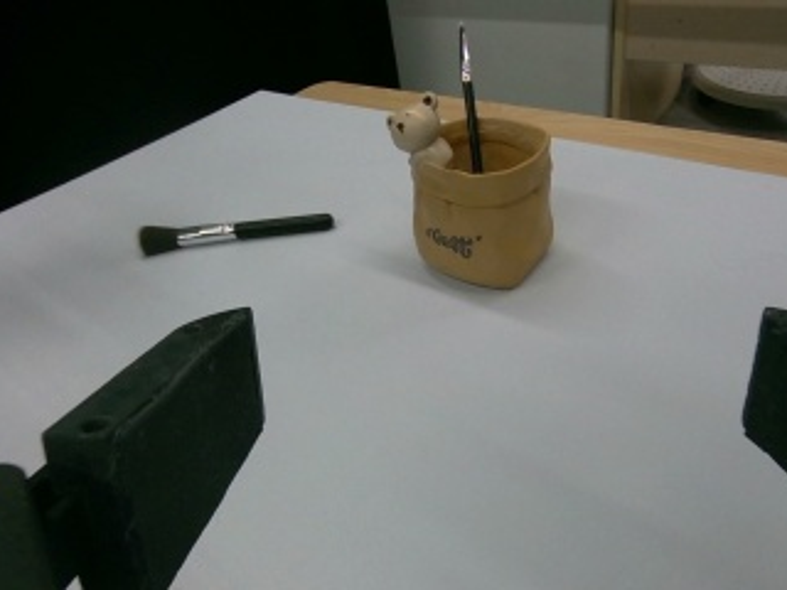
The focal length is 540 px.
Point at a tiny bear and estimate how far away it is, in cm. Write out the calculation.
Location: (414, 124)
Edges: (394, 141), (439, 128)
Apparent size = sqrt((439 - 394)**2 + (141 - 128)**2) = 47 px
Physical size ~ 2.4 cm
Depth = focal length * physical size / apparent size = 540 * 2.4 / 47 = 27.6 cm
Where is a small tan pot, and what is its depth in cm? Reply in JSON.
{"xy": [483, 224], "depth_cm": 28.5}
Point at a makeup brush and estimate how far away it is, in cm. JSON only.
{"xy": [161, 239], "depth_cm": 39.4}
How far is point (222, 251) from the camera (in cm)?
38.9
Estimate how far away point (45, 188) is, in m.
1.061
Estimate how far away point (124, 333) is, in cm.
33.1
